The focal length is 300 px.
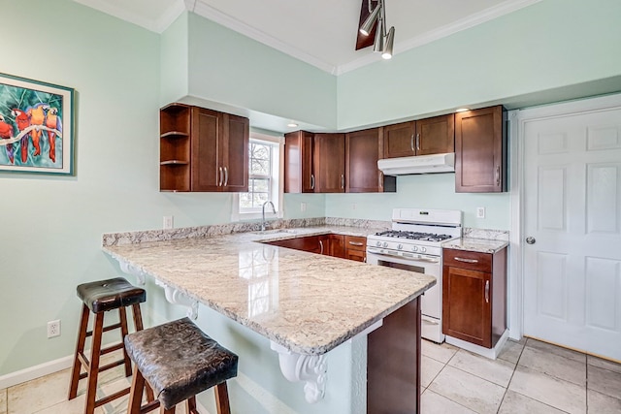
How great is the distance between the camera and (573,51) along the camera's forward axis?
218 centimetres

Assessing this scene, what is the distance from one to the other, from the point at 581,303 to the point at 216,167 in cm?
346

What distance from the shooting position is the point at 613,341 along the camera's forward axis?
8.16 ft

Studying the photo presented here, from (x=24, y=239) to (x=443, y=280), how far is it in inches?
132

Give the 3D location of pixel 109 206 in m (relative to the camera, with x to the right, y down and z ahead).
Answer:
(-1.69, -0.01, 2.53)

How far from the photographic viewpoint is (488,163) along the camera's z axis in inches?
107

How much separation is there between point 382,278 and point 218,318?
95 centimetres

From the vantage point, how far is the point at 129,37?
2590mm

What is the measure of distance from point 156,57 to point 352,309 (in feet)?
9.39

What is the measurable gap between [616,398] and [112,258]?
386 cm

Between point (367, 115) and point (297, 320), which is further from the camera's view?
point (367, 115)

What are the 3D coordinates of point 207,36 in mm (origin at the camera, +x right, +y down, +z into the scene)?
(-853, -1410, 2492)

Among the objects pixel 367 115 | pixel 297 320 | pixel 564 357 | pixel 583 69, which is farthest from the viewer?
pixel 367 115

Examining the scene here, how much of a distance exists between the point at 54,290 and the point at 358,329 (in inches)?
98.9

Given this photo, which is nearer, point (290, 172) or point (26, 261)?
point (26, 261)

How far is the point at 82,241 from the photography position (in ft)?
7.91

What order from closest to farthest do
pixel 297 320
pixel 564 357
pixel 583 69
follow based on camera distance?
pixel 297 320 → pixel 583 69 → pixel 564 357

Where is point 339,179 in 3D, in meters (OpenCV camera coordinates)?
(0.37, -0.35, 3.85)

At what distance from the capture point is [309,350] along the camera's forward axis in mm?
830

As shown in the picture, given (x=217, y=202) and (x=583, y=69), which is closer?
(x=583, y=69)

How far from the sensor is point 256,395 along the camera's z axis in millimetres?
1477

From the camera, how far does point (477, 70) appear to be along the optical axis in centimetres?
263

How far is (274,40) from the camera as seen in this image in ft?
9.61
